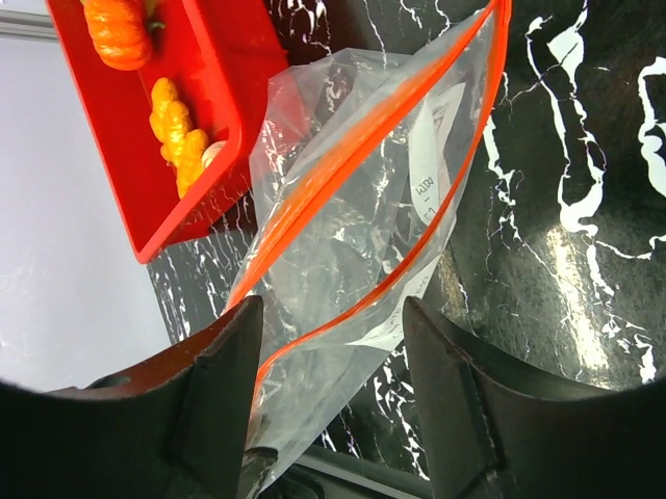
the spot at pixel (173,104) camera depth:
420 millimetres
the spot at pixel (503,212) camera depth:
224 millimetres
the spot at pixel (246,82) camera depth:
266 millimetres
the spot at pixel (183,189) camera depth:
449 millimetres
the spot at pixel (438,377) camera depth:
102 millimetres
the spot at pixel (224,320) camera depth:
119 millimetres
